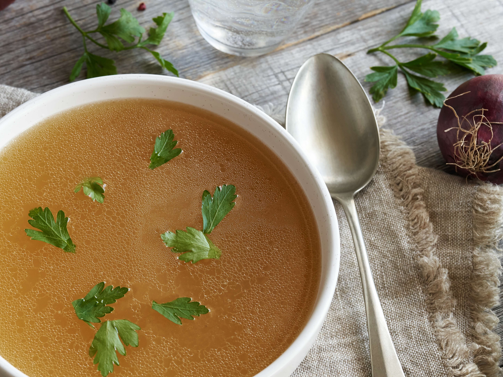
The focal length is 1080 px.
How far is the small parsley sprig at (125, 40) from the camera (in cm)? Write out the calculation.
Edge pixels: (65, 14), (172, 14)
Physical size ≈ 5.5 cm
Size in the image = 172 - 65 = 107 px
Depth = focal length · physical size / size in the image = 1080 · 5.5 / 107 = 55.5 cm
